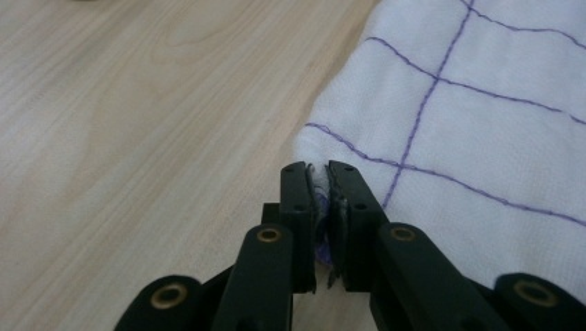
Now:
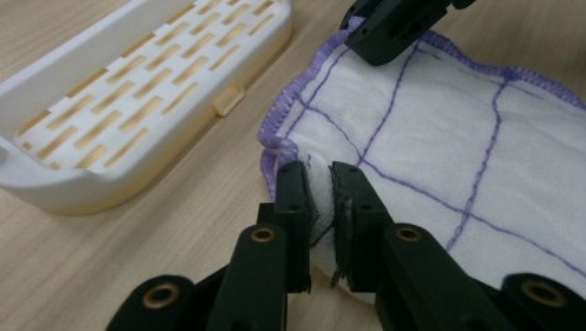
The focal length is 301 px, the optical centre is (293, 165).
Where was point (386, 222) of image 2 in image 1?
on the gripper
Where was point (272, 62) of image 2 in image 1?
out of view
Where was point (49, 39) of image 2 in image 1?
out of view
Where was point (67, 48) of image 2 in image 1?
out of view
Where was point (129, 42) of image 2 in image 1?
out of view
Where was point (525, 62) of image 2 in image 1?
out of view
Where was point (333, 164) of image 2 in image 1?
moved
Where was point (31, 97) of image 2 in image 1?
out of view
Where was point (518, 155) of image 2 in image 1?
out of view
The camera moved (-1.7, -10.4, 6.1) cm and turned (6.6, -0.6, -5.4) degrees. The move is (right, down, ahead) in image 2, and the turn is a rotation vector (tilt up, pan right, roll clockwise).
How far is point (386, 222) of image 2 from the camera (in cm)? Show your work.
Same point in image 1: it moves with the camera, so can't triangulate
Depth: about 7.2 cm
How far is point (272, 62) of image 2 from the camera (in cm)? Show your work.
Same point in image 1: out of view, so can't triangulate
Depth: about 16.3 cm
